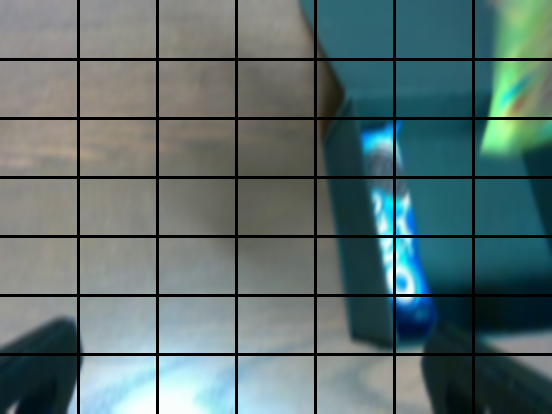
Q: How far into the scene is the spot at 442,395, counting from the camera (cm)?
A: 8.9 centimetres.
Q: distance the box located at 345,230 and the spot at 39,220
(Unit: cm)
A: 26.3 centimetres.
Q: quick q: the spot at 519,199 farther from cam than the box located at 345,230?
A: Yes.
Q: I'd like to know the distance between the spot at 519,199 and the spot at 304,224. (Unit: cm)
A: 20.9 centimetres.
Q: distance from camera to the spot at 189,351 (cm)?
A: 29.9 centimetres.
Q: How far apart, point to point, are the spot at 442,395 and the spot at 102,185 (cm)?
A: 31.0 centimetres.
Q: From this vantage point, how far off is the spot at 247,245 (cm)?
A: 32.7 centimetres.
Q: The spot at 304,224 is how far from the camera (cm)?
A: 33.8 centimetres.
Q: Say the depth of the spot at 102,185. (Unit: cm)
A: 32.3 centimetres.
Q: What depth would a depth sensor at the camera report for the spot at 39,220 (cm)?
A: 30.8 centimetres.
